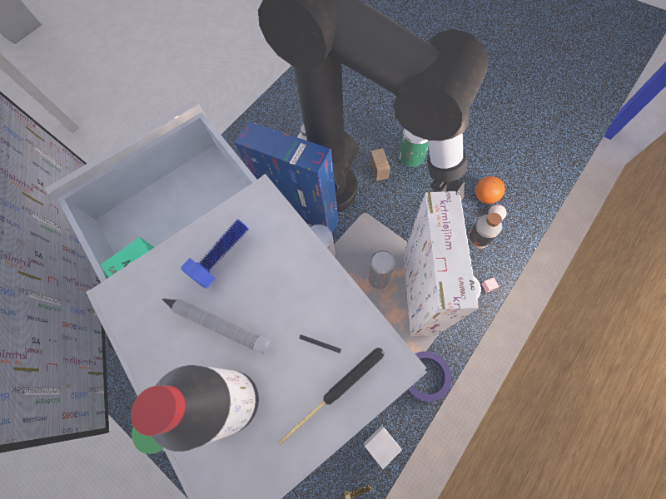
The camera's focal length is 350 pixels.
Quick one: depth of the spot at (6, 424)? A rough figure will do. Say it as you would aloud.
Forty-seven centimetres
Estimate depth: the spot at (398, 252). A rough figure will do. Say it as you would aloud.
Ninety-one centimetres
In terms of depth, which comes first from the camera: the screwdriver seen at (344, 384) or the can seen at (380, 269)?
The screwdriver
Need the farther of the spot at (610, 284) and the block seen at (382, 447) from the camera.
The spot at (610, 284)
Measured from the camera, is the spot at (505, 213) farther than the bolt seen at (356, 492)? Yes or no?
Yes
The can seen at (380, 269) is how far from the block seen at (382, 447)? A rough figure will do. Say it as you would aloud.
Thirty-six centimetres
How far does the camera sit from the spot at (116, 273)? A rough figure will do. Say it as you would aloud.
Forty-three centimetres
